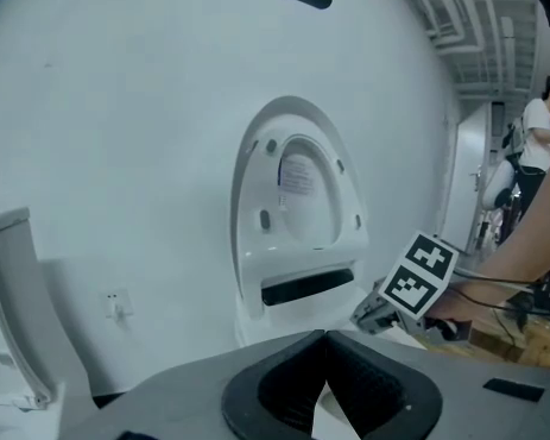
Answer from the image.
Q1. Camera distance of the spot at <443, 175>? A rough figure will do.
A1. 151 centimeters.

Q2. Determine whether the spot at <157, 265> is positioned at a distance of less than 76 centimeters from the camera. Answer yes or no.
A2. Yes.

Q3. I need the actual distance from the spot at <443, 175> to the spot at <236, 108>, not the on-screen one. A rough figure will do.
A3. 228 centimeters.

